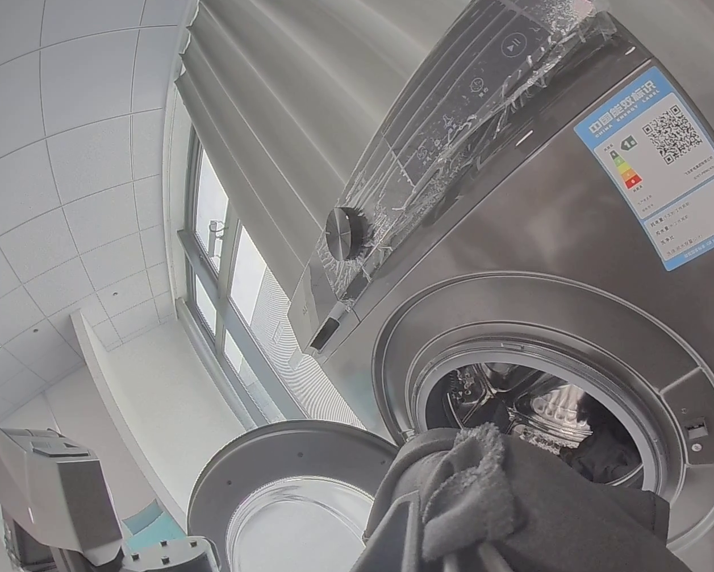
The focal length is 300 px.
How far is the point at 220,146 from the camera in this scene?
1383 mm

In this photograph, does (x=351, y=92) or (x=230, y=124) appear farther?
(x=230, y=124)

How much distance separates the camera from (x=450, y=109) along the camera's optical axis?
20.0 centimetres

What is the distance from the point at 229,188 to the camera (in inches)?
54.94

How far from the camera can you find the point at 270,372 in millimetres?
2666

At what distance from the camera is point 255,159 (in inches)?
47.19

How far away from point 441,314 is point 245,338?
108.20 inches

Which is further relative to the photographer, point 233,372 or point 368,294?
point 233,372

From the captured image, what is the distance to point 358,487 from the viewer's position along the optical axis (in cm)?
38.8

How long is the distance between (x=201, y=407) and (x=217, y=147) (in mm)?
3131

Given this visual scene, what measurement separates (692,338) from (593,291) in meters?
0.08

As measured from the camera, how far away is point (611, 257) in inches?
5.81

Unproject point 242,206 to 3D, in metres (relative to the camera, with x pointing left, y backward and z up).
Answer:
(0.521, -1.350, 0.367)

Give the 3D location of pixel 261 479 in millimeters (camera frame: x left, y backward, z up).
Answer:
(161, -394, -285)

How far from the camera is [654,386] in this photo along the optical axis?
0.463ft

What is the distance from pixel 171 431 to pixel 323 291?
3.70 m

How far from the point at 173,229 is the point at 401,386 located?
325.0 cm

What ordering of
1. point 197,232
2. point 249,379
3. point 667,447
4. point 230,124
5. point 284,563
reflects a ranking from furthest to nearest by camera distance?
point 249,379, point 197,232, point 230,124, point 284,563, point 667,447

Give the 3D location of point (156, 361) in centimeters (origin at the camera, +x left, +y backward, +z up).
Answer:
(257.2, -341.4, -82.4)

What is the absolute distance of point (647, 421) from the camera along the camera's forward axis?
0.476 ft

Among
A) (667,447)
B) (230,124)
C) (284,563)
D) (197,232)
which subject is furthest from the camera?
(197,232)

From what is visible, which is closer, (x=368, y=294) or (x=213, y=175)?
(x=368, y=294)

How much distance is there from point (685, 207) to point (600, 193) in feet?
0.18
